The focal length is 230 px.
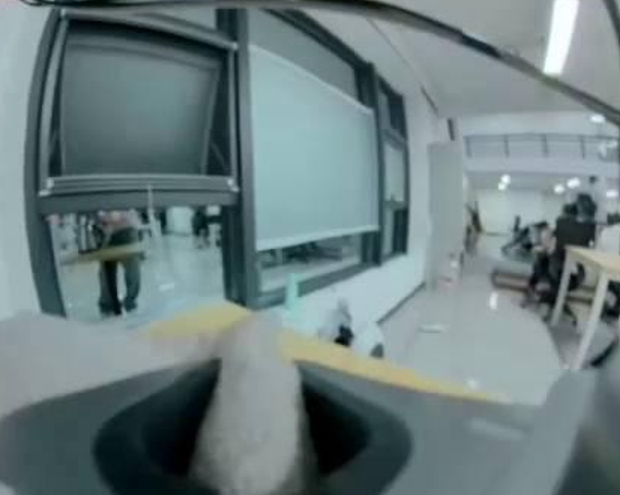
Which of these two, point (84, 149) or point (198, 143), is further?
point (198, 143)

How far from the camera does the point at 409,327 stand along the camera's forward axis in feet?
5.732

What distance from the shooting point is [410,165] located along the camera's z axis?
2.766 metres

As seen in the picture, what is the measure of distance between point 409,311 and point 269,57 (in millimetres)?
2236

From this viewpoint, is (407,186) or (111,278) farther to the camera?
(407,186)

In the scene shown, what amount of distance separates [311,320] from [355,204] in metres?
1.083

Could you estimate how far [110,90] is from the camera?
662 mm

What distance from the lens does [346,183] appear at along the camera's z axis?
181.8 centimetres

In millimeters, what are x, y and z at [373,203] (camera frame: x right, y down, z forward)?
(606, -417, 2187)

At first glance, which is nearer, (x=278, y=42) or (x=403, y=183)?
(x=278, y=42)

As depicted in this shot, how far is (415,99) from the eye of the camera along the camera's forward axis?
261.3 centimetres

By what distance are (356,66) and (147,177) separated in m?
2.375

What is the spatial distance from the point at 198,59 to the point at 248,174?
2.350 feet

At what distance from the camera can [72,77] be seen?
504 mm

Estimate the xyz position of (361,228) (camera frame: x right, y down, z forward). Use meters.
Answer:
(0.454, -0.165, 2.052)

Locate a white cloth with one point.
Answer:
[249,422]

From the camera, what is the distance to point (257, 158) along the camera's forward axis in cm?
116.7

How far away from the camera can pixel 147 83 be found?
30.91 inches
